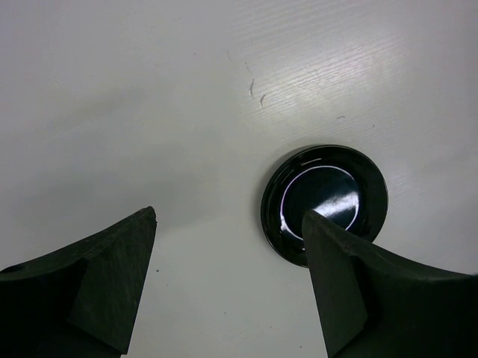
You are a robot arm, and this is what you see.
how much left or right till im lined up with the black plate @ [332, 180]
Answer:
right by 11.2 centimetres
After a 9 centimetres push forward along its pointing axis, is the end effector still shy of the black plate @ [332, 180]?
Answer:
yes
